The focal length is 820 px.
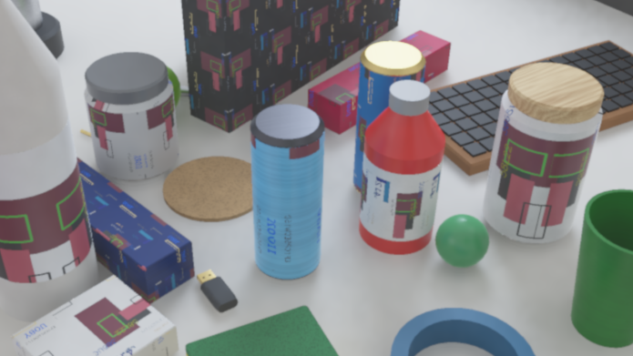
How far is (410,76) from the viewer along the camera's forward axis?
2.130ft

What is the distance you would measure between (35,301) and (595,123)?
1.426 ft

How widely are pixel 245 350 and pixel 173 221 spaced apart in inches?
7.62

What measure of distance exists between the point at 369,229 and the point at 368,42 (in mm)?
352

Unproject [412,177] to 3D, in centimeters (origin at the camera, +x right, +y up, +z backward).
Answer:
(7.3, 0.1, -62.3)

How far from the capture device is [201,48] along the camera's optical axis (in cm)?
77.1

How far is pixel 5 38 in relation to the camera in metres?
0.490

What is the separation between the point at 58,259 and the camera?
57.8cm

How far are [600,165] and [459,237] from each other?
0.731 ft

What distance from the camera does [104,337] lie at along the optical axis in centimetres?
56.0

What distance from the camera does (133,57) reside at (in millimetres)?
729

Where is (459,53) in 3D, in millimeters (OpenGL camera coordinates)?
(166, 145, -951)

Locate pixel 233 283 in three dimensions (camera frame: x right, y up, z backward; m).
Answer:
(-0.065, -0.082, -0.641)

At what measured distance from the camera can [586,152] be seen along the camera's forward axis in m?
0.632

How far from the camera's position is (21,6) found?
2.855 feet

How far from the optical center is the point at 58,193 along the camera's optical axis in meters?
0.553
